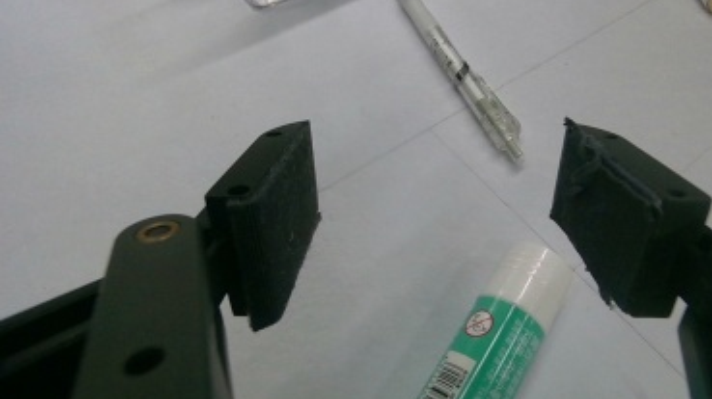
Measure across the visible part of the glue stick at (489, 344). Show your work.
True size ≈ 2.3 cm
Edges: (461, 327), (527, 367)
Size in the image = √((527 - 461)² + (367 - 327)²) = 77 px
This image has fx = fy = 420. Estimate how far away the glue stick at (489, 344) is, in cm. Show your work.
Distance = focal length · true size / size in the image = 420 · 2.3 / 77 = 12.5 cm
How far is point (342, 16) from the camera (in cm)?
25.1
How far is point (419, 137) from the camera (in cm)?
20.3
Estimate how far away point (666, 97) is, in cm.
22.4
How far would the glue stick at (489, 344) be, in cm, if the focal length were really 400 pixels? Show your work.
Distance = focal length · true size / size in the image = 400 · 2.3 / 77 = 11.9 cm
